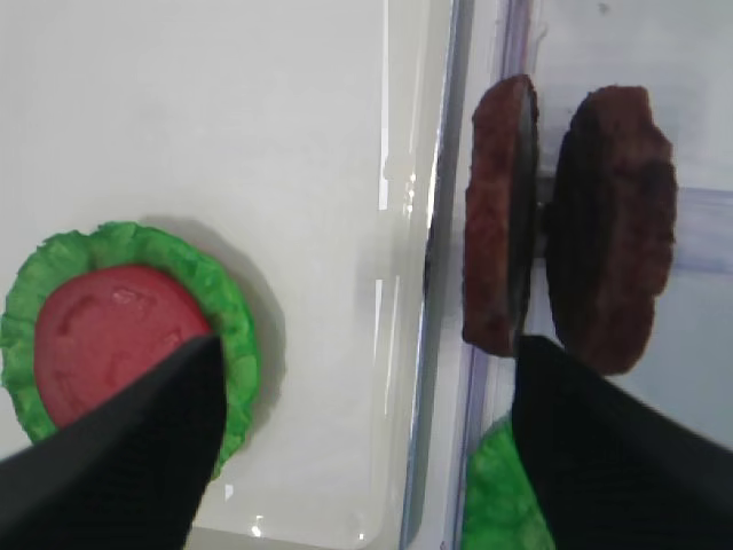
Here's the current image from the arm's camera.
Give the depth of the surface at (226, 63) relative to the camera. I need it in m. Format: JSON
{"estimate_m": 0.243}
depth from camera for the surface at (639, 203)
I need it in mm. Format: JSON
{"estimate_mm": 141}
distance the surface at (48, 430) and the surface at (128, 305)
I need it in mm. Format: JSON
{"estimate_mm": 73}
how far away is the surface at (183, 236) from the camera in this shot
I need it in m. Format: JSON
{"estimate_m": 0.255}
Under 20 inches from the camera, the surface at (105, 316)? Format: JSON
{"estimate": true}
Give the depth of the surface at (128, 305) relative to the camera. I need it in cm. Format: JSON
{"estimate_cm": 22.8}
